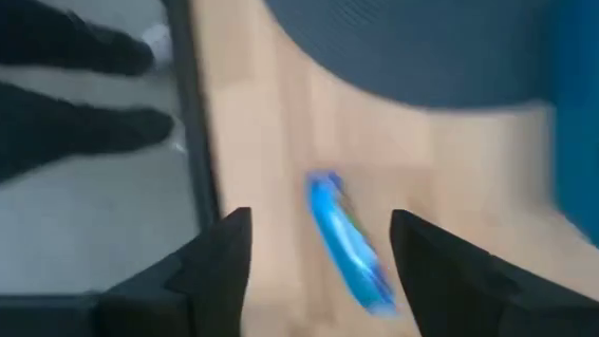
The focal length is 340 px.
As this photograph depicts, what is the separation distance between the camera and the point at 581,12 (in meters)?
0.21

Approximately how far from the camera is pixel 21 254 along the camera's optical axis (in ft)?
4.82

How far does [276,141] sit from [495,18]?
0.20 meters

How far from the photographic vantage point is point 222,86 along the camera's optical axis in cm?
31.1

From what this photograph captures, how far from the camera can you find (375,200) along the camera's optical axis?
0.29m

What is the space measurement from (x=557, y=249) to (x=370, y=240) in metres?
0.14

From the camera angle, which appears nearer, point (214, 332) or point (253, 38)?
point (214, 332)

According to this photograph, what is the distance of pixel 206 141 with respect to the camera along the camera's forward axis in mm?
322

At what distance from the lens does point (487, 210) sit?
0.899ft

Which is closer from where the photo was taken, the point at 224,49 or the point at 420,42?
the point at 420,42

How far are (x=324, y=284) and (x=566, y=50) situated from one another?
0.26 metres

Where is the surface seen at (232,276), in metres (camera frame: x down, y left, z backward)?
(0.024, 0.015, -0.077)

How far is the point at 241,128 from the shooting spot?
31.3cm

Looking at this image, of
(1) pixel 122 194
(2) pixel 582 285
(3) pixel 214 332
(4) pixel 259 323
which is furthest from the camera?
(1) pixel 122 194

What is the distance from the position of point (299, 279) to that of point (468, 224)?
0.16m

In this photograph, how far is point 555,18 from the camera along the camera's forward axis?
0.24 m

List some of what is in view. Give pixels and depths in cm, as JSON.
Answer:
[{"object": "blue-white bar", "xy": [350, 242], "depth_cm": 28.0}]

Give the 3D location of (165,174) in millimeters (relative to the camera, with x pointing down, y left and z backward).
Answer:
(22, 483, -1214)
